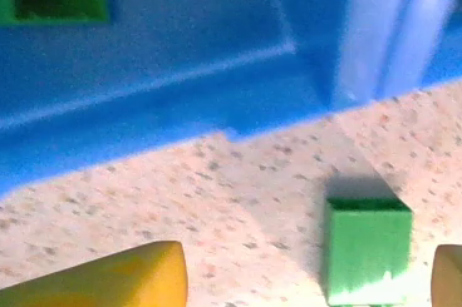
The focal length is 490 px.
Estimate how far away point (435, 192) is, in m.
0.203
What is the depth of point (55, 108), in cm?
17.4
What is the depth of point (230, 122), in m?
0.133
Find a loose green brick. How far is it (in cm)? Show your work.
Position in the image: (367, 252)
Edge pixels: (366, 304), (369, 198)
Apparent size = sqrt((369 - 366)**2 + (304 - 198)**2) = 106 px
Physical size ~ 4.0 cm
Depth = focal length * physical size / apparent size = 490 * 4.0 / 106 = 18.5 cm
